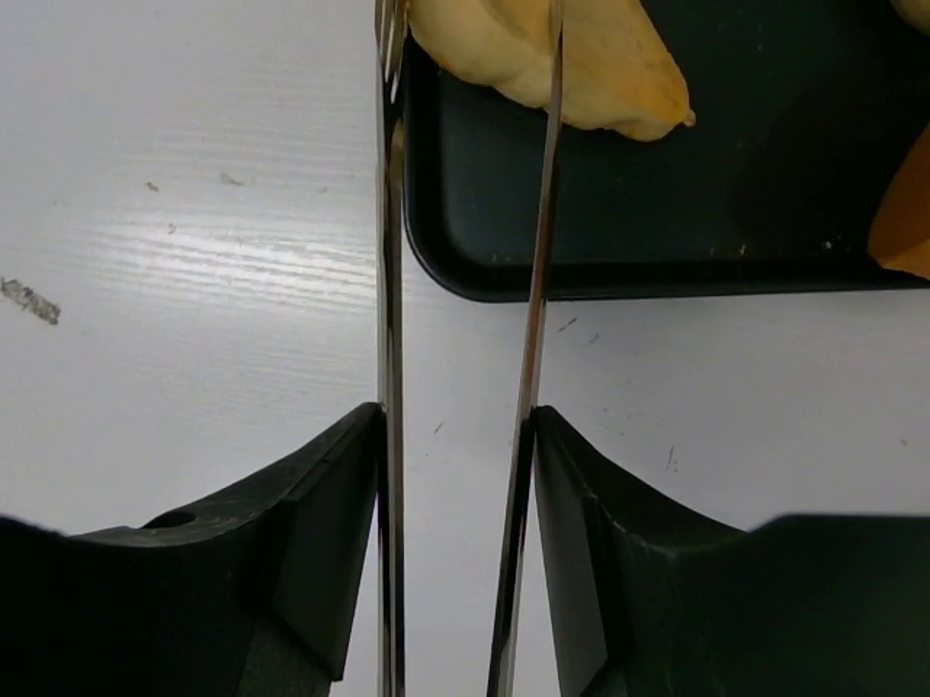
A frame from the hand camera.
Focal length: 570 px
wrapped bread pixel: Wrapped bread not visible.
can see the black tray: YES.
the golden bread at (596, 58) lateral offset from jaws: 1.9 inches to the right.
